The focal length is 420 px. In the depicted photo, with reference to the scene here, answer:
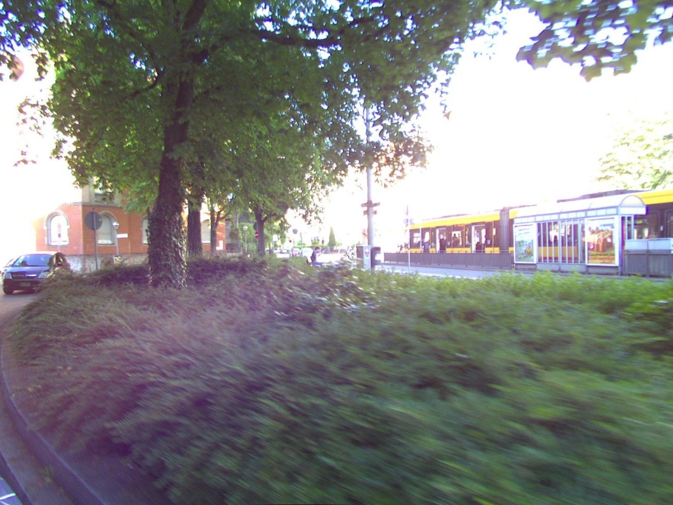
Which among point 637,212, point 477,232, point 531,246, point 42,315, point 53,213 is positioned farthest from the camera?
point 53,213

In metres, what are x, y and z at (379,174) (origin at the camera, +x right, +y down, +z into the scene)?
(1.10, -1.97, 11.01)

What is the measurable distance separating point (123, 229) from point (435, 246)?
25.8m

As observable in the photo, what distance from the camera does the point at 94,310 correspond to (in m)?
5.25

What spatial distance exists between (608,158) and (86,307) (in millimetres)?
40290

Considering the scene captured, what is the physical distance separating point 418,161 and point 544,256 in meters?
14.8

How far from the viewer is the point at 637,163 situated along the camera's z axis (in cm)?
3522

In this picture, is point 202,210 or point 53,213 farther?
point 53,213

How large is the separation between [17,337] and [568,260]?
2202 centimetres

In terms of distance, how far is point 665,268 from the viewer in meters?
15.0

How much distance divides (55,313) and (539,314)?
18.9ft

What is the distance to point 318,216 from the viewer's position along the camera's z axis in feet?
96.7

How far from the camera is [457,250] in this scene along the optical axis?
29392 millimetres

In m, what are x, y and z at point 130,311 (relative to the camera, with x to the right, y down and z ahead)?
(-2.80, 0.77, 5.51)

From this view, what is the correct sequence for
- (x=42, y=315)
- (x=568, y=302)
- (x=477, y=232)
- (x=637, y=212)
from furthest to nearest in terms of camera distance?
(x=477, y=232)
(x=637, y=212)
(x=42, y=315)
(x=568, y=302)

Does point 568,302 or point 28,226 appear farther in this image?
point 28,226

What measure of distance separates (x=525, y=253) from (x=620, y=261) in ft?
15.1

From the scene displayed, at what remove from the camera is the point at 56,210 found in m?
31.4

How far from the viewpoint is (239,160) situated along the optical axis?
27.6 ft

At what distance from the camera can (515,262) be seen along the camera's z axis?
24.3 meters

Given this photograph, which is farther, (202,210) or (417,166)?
(417,166)

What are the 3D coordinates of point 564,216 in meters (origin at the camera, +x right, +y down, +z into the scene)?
(9.70, -1.50, 18.71)

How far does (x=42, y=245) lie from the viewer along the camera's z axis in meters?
31.5
